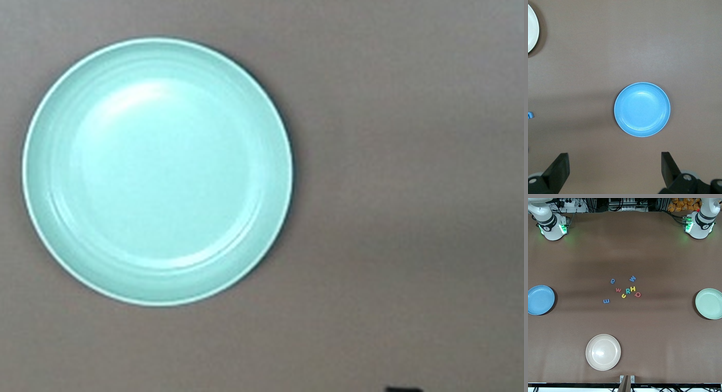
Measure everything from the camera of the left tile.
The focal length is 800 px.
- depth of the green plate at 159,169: 60.6 centimetres
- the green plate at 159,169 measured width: 20.1 centimetres
